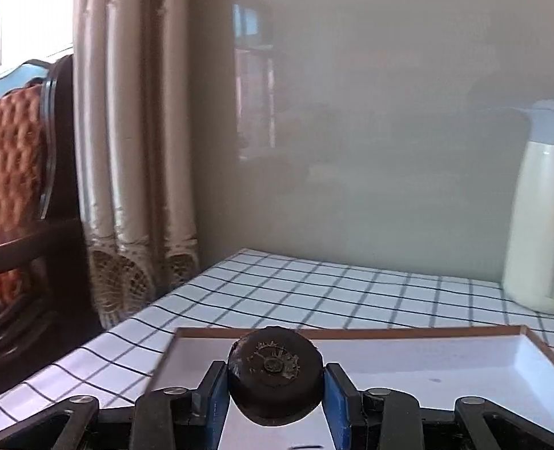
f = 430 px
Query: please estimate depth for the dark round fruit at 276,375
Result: 12.7 centimeters
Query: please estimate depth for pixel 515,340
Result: 35.6 centimeters
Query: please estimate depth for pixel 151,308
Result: 51.1 centimeters
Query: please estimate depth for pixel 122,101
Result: 64.2 centimeters
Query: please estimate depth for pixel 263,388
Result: 12.4 centimeters
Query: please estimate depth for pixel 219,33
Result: 71.3 centimeters
